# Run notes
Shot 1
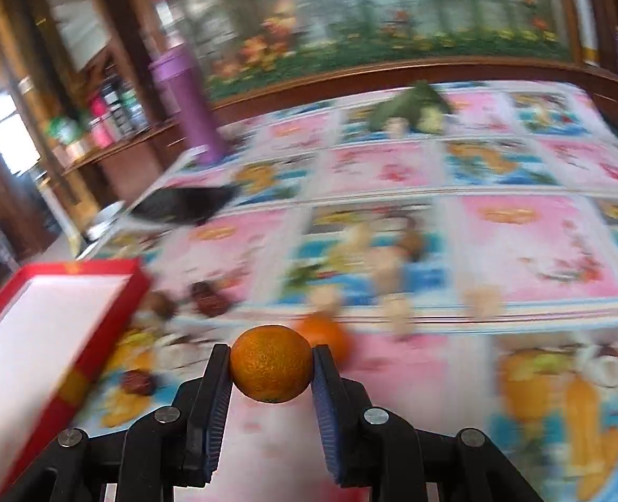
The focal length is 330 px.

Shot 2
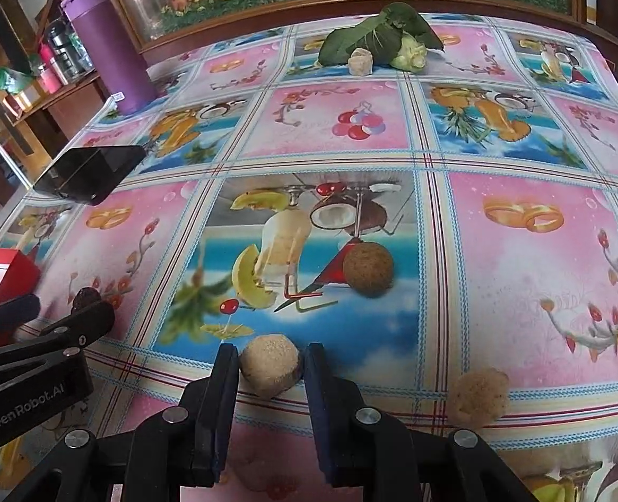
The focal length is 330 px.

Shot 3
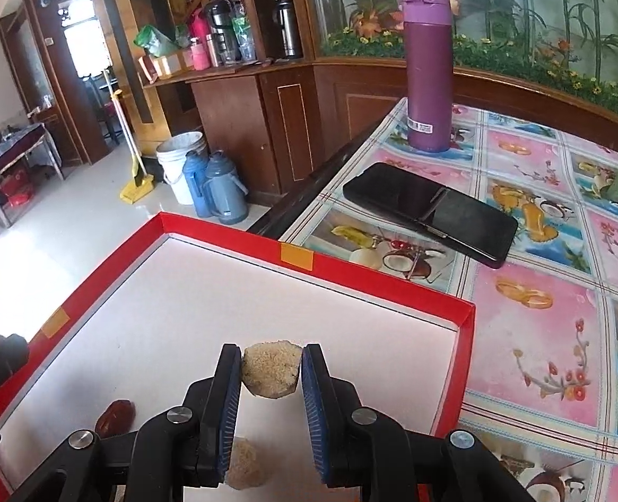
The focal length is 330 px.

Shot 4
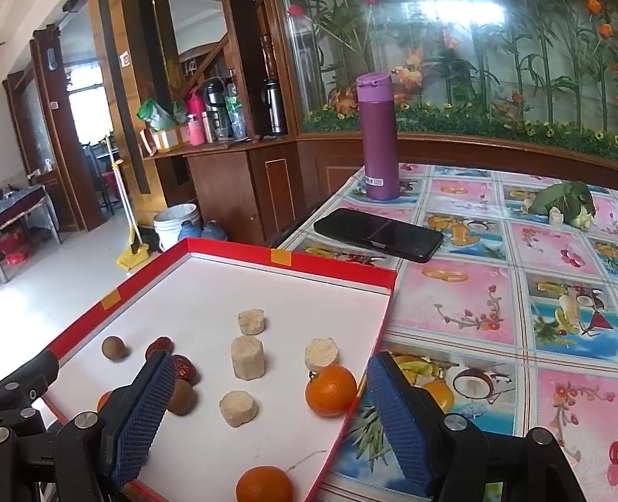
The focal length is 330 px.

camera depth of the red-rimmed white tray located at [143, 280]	332 millimeters
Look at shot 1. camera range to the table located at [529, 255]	202 millimeters
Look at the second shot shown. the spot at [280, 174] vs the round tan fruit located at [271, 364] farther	the spot at [280, 174]
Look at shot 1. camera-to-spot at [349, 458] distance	66 millimeters
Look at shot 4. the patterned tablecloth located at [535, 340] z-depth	237 millimeters
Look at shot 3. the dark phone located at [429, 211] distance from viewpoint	282 millimeters
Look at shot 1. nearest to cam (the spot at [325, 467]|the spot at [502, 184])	the spot at [325, 467]
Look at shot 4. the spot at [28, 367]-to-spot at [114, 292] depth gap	187 millimeters
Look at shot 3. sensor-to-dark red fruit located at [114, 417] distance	142 millimeters
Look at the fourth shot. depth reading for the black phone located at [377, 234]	419 millimeters
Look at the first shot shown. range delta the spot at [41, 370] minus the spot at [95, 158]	-1267 millimeters
